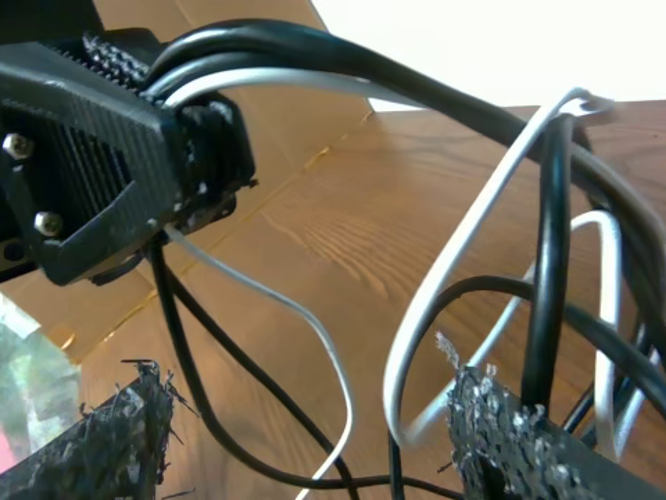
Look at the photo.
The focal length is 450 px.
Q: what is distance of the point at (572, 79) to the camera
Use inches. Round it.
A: 22 in
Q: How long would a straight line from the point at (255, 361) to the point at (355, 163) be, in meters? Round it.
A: 0.44 m
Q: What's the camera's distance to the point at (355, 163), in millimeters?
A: 830 mm
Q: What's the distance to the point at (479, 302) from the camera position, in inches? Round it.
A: 16 in
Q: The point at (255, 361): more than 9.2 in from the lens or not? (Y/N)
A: Y
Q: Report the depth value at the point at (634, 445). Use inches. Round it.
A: 11 in
